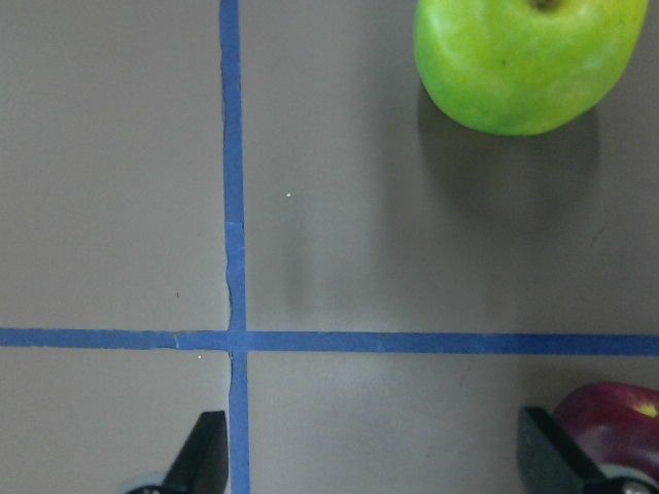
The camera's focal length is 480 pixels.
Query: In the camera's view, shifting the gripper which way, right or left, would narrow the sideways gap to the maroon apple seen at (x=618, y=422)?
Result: Right.
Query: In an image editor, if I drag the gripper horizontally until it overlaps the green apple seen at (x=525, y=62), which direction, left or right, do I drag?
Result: Right.
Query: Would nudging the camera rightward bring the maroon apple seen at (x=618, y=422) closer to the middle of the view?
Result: Yes.
